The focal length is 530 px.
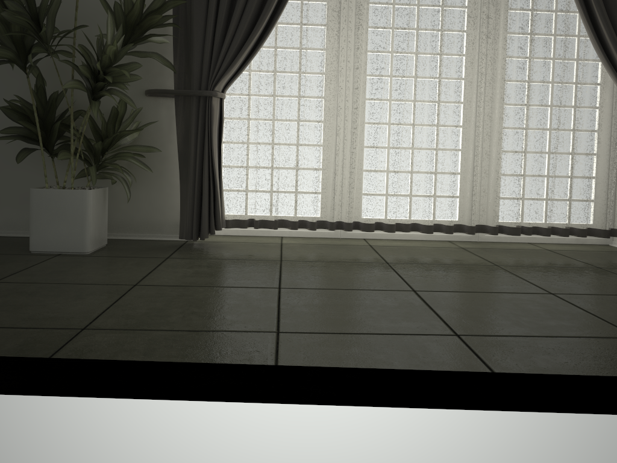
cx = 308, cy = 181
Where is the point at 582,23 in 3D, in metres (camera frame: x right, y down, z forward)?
(1.79, -1.02, 3.46)

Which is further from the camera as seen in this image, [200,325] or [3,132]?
[3,132]

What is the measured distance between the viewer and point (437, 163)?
136 inches

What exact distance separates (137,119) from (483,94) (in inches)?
89.8

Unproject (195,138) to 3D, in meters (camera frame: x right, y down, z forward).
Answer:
(-0.69, -0.26, 3.25)

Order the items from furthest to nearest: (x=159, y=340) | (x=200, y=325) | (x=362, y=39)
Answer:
(x=362, y=39) > (x=200, y=325) > (x=159, y=340)

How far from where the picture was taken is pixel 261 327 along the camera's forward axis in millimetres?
1752

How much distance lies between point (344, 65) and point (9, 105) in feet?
6.64

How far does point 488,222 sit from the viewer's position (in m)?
3.55

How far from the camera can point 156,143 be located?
11.4 feet

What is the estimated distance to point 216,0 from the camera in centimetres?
320

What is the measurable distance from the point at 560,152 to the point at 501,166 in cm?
45

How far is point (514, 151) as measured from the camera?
3.49m

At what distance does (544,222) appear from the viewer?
3.51 m

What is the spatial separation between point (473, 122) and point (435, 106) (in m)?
0.29

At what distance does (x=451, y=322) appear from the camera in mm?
1871

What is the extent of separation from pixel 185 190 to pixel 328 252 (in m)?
0.96

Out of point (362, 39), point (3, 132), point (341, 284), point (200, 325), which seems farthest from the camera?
point (362, 39)

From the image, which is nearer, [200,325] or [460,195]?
[200,325]

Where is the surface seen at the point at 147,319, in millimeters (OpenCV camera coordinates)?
(-544, 468, 1803)

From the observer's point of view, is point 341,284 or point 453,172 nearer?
point 341,284

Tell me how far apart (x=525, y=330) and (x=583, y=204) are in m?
2.05

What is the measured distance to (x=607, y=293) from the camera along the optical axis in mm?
2387
